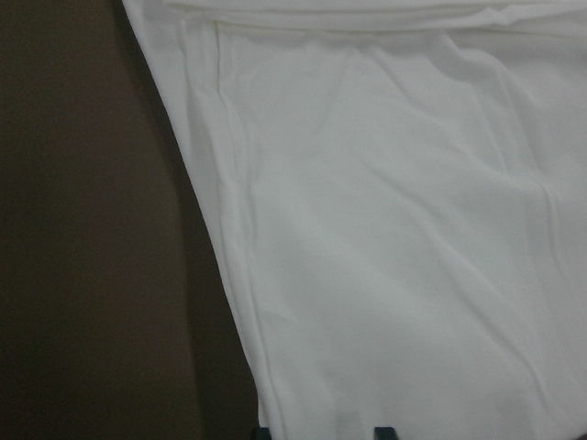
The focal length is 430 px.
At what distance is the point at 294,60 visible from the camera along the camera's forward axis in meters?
0.227

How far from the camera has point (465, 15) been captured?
257 mm

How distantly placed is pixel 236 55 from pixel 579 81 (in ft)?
0.675

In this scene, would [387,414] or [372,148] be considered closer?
[387,414]

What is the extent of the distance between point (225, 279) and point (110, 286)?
1.92 inches

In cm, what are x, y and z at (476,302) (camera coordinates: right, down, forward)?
(8.7, 3.8, 20.3)

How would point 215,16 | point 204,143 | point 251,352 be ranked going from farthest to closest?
point 215,16 > point 204,143 > point 251,352

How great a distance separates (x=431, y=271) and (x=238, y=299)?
0.304ft

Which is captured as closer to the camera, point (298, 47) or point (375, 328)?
point (375, 328)

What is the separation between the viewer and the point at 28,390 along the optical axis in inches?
6.59

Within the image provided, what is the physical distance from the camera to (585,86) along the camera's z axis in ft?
0.840

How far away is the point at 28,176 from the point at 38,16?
88 millimetres

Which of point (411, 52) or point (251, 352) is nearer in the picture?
point (251, 352)

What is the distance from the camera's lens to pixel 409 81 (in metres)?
0.237

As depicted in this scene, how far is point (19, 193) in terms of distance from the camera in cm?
18.9

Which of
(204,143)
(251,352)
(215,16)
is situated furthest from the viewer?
(215,16)

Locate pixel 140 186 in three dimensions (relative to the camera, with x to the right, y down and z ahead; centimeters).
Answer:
(-7.1, -1.7, 19.9)

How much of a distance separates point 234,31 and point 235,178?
84 mm

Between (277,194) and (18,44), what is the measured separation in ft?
0.488

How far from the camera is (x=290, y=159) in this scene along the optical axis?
0.210m

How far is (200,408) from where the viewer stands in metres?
0.175

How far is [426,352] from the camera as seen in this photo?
0.628ft

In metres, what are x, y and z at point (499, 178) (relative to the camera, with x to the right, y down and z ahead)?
(0.109, -0.024, 0.227)
